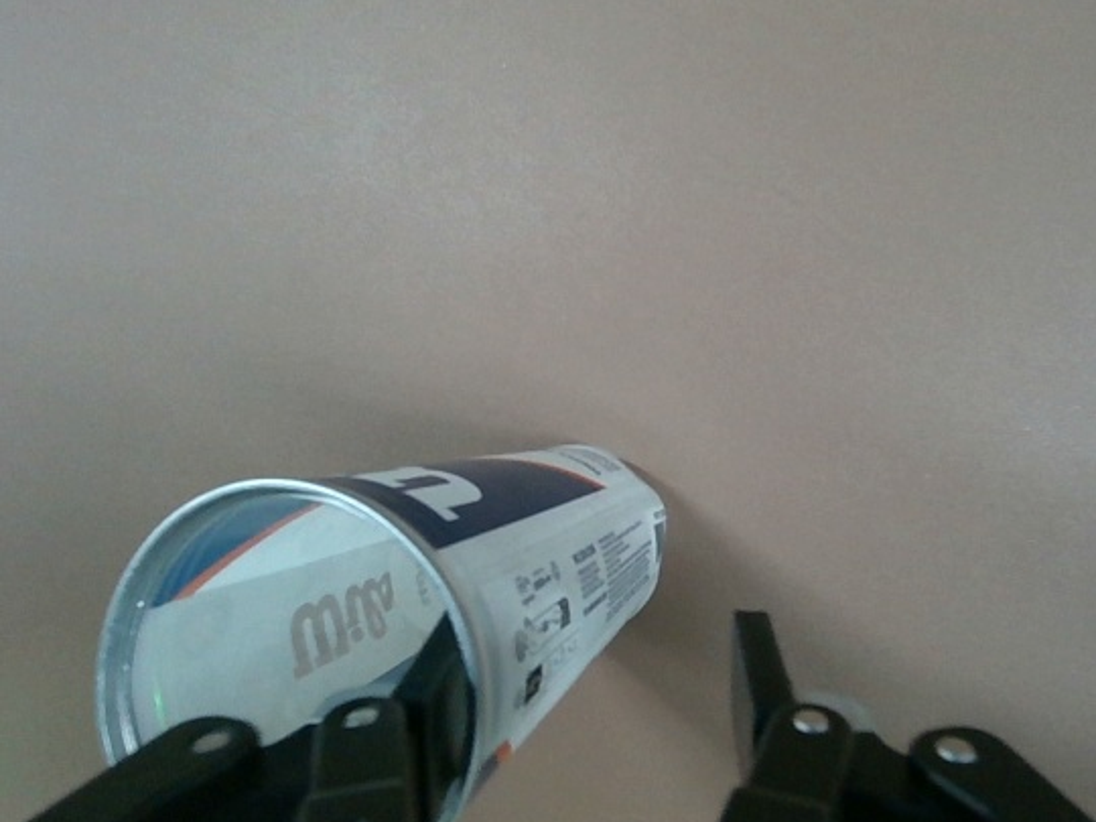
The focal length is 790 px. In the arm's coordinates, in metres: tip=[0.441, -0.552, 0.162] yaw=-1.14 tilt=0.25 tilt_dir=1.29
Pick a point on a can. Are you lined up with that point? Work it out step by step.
Can: pixel (281, 597)
Where the gripper would land: (707, 560)
Error right in the picture ≈ -0.080 m
Error up in the picture ≈ 0.015 m, ignoring height (the point only appears below the landing spot because of the viewpoint)
Picture right, in the arm's axes = (cos(yaw), sin(yaw)) = (cos(-1.14), sin(-1.14)) = (0.418, -0.909)
Picture up, in the arm's axes = (-sin(yaw), cos(yaw)) = (0.909, 0.418)
Move = error right × picture right + error up × picture up = -0.080 × (0.418, -0.909) + 0.015 × (0.909, 0.418) = (-0.020, 0.079) m
Goal = tip + move = (0.441, -0.552) + (-0.020, 0.079) = (0.421, -0.473) m
Distance to move = √((-0.020)² + 0.079²) = 0.081 m
Lined up (within 0.02 m)? 0.081 ≥ 0.02, so no
